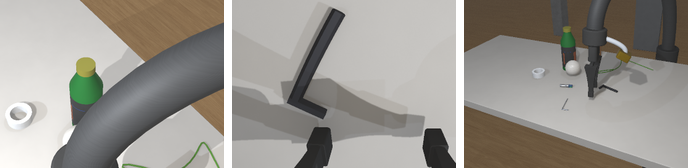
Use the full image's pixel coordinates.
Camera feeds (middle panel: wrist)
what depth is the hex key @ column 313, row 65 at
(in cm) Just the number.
12.4
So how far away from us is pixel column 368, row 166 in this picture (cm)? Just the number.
16.1
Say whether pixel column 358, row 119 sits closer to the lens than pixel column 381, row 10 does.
No.
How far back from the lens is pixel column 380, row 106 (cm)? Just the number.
14.1
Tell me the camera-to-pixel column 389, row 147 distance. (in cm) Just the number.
15.4
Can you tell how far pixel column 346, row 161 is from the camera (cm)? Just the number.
15.9
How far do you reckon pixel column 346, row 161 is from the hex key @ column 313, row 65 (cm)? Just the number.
7.8
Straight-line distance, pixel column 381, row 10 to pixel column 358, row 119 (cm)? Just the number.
7.0
